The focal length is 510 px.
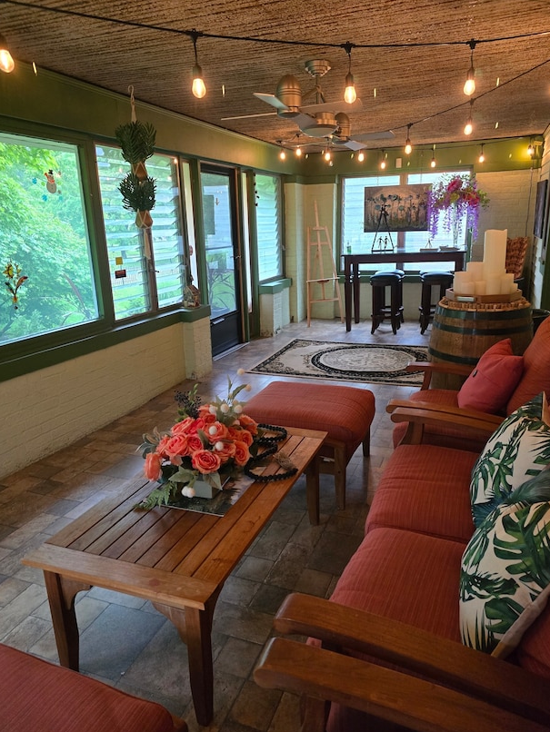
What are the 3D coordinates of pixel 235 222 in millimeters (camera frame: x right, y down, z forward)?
(-465, -1714, 6066)

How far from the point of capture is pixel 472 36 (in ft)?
9.57

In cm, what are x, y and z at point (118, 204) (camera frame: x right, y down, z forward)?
(-125, -129, 409)

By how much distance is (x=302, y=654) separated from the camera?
108 centimetres

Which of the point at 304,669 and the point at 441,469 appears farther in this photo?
the point at 441,469

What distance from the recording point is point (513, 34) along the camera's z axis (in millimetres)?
2899

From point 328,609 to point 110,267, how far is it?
138 inches

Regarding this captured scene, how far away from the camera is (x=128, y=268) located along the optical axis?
4.28m

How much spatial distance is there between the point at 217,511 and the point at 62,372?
2250 millimetres

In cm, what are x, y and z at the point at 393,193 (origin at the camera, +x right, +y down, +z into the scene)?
(173, -252, 746)

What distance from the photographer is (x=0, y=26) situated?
257 centimetres

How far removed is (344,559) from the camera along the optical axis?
2280 millimetres

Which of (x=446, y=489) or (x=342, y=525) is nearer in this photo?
(x=446, y=489)

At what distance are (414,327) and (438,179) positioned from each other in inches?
86.9

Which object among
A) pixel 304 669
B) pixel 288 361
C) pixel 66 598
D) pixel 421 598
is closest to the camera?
pixel 304 669

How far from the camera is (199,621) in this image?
4.69ft

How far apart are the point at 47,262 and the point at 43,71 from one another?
1202 mm

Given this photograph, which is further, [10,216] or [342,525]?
[10,216]

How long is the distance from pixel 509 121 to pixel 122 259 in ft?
14.5

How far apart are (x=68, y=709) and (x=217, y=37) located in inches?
121

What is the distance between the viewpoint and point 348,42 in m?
2.91

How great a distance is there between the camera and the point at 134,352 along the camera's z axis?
14.0ft

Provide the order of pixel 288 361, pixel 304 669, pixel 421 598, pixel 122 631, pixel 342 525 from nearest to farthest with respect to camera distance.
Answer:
pixel 304 669
pixel 421 598
pixel 122 631
pixel 342 525
pixel 288 361
